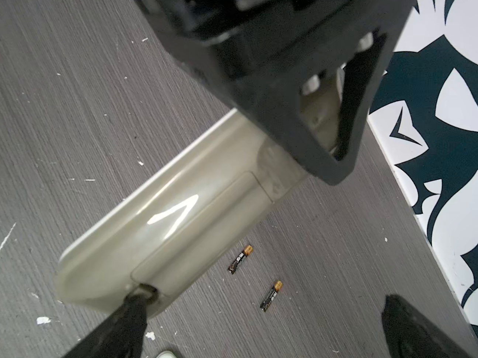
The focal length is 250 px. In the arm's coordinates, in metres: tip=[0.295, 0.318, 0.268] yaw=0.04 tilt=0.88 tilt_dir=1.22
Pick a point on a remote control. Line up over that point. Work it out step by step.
Remote control: at (174, 226)
Going straight down, the gripper lands at: (180, 272)
Offset right in the picture: about -0.035 m
Offset up in the picture: about 0.027 m
Picture right, in the arm's axes = (cos(yaw), sin(yaw)) = (cos(0.04), sin(0.04)) = (0.999, 0.040)
Picture up, in the arm's axes = (-sin(yaw), cos(yaw)) = (-0.040, 0.999)
Move = offset right * picture right + offset up * picture up = -0.035 * (0.999, 0.040) + 0.027 * (-0.040, 0.999) = (-0.036, 0.026) m
New position = tip + move = (0.295, 0.318) + (-0.036, 0.026) = (0.259, 0.344) m
Length of the move = sqrt((-0.036)^2 + 0.026^2) = 0.044 m
Lined up already (within 0.02 m)? 0.044 >= 0.02, so no
